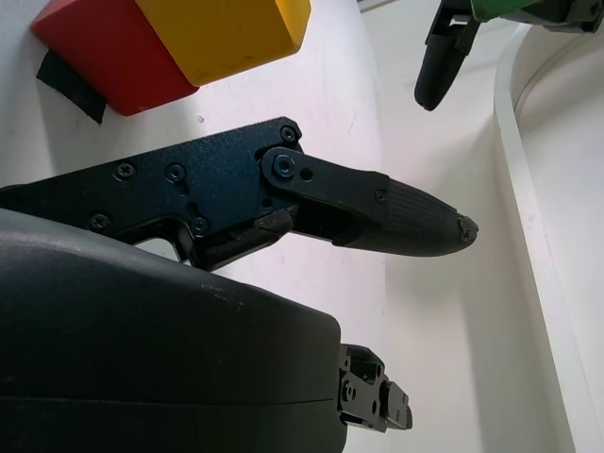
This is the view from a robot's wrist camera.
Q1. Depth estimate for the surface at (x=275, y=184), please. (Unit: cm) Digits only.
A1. 8.9

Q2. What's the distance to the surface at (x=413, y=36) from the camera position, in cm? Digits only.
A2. 93.0

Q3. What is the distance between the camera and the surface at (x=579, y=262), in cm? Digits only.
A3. 60.7

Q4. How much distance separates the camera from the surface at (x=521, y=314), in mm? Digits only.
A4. 623

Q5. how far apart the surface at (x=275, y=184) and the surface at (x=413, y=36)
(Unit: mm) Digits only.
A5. 1002

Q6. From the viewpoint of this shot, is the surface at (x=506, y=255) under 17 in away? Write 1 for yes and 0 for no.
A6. 0

